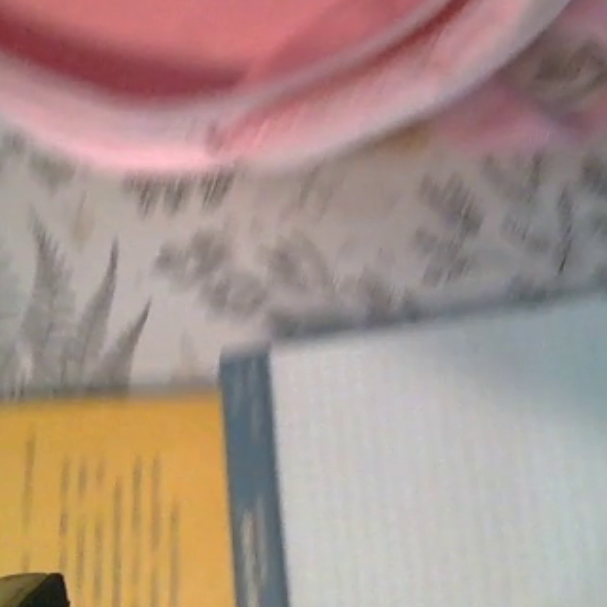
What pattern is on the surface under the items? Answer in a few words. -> grey fern and leaf prints
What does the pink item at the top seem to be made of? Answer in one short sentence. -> It seems to be made of soft fabric.
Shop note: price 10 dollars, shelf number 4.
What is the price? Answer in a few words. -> 10 dollars
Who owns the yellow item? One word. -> Unknown
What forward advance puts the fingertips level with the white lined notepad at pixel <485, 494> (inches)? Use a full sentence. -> In the pointing direction, the distance still to close between the jaws and the white lined notepad at pixel <485, 494> is 3 inches.
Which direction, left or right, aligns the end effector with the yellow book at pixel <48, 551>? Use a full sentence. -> To reach the yellow book at pixel <48, 551>, the hand has to go left.
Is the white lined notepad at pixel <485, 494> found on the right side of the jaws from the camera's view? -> Yep
